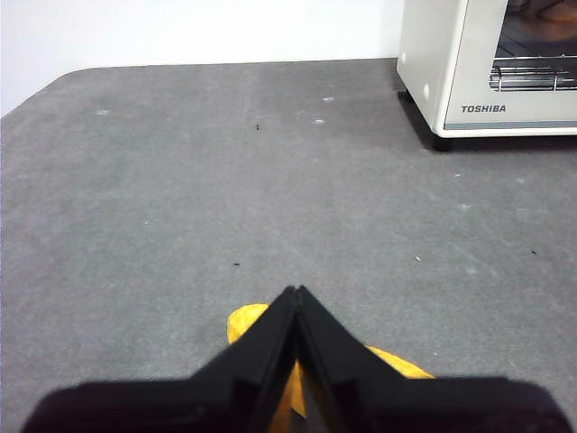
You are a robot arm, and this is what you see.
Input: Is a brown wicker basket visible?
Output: No.
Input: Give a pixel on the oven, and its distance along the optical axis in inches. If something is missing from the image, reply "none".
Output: x=434, y=62, 16 inches
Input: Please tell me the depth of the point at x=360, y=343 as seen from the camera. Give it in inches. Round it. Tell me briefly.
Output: Estimated at 4 inches.
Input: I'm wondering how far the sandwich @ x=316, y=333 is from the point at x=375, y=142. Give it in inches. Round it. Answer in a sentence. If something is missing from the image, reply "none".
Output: none
